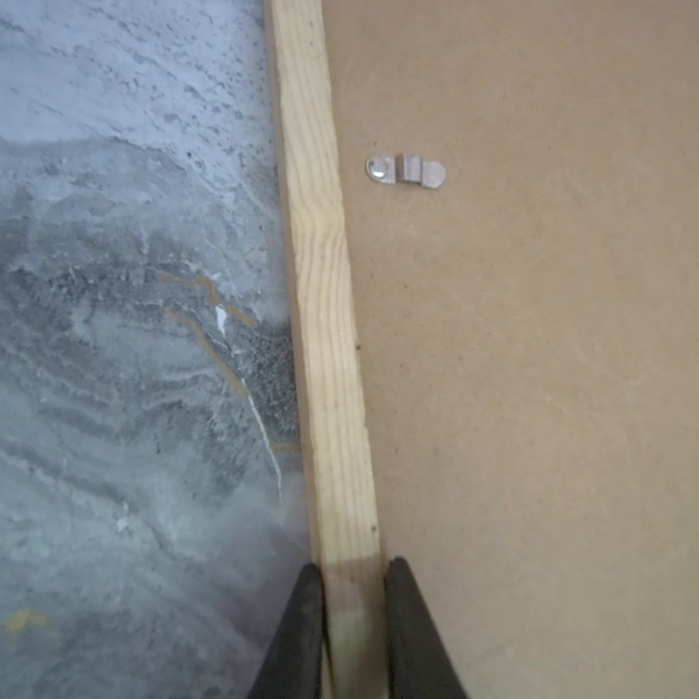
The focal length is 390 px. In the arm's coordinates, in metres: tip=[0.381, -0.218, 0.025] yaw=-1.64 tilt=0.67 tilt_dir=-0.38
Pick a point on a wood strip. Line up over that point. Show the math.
Wood strip: pixel (324, 331)
Going straight down, the gripper lands at: (350, 588)
Offset right in the image ≈ -0.007 m
Offset up in the image ≈ 0.058 m
Image right, in the arm's axes = (cos(yaw), sin(yaw)) = (cos(-1.64), sin(-1.64)) = (-0.069, -0.998)
Image up, in the arm's axes = (-sin(yaw), cos(yaw)) = (0.998, -0.069)
Move = offset right * image right + offset up * image up = -0.007 * (-0.069, -0.998) + 0.058 * (0.998, -0.069) = (0.058, 0.003) m
Target = tip + move = (0.381, -0.218) + (0.058, 0.003) = (0.439, -0.215) m
Distance to move = sqrt(0.058^2 + 0.003^2) = 0.058 m
Lined up before moving (within 0.02 m)? 0.058 >= 0.02, so no
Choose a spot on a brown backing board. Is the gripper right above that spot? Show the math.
Brown backing board: pixel (642, 307)
Going straight down, the gripper lands at: (350, 588)
Offset right in the image ≈ 0.104 m
Offset up in the image ≈ 0.072 m
Image right, in the arm's axes = (cos(yaw), sin(yaw)) = (cos(-1.64), sin(-1.64)) = (-0.069, -0.998)
Image up, in the arm's axes = (-sin(yaw), cos(yaw)) = (0.998, -0.069)
Move = offset right * image right + offset up * image up = 0.104 * (-0.069, -0.998) + 0.072 * (0.998, -0.069) = (0.065, -0.109) m
Target = tip + move = (0.381, -0.218) + (0.065, -0.109) = (0.446, -0.327) m
Distance to move = sqrt(0.065^2 + (-0.109)^2) = 0.127 m
Lined up (within 0.02 m)? 0.127 >= 0.02, so no
